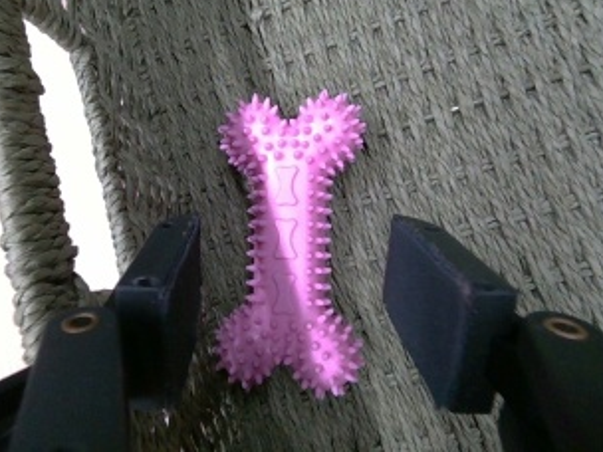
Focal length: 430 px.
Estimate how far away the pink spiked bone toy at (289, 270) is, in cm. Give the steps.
True span ≈ 9.3 cm
Opposite edges: (289, 363), (291, 119)
Span in pixels = √((291 - 289)² + (363 - 119)²) = 244 px
Depth = focal length · true span / span in pixels = 430 · 9.3 / 244 = 16.4 cm
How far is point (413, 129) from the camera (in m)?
0.186
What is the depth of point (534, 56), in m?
0.179
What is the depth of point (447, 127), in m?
0.183
